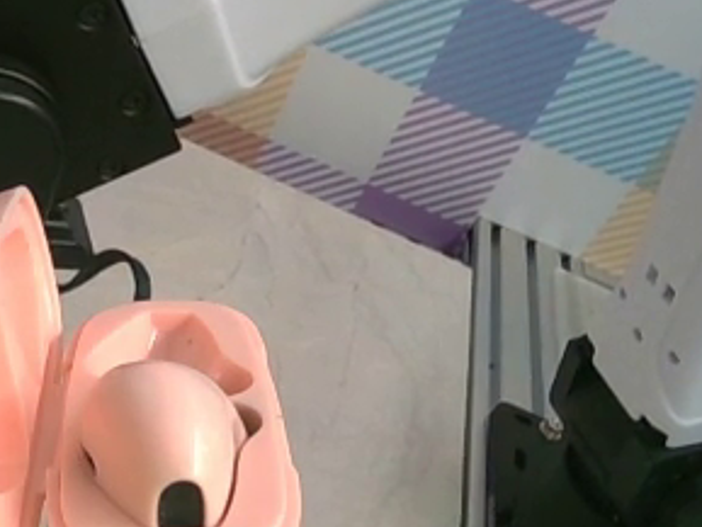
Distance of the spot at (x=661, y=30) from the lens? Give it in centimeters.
68.9 cm
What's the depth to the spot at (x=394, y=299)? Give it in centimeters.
64.6 cm
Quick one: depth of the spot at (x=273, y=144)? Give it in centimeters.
76.6 cm
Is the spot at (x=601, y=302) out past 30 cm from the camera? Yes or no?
Yes
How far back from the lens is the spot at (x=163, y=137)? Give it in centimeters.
19.8 cm
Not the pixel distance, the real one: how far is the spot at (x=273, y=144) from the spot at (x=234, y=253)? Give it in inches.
7.0 in
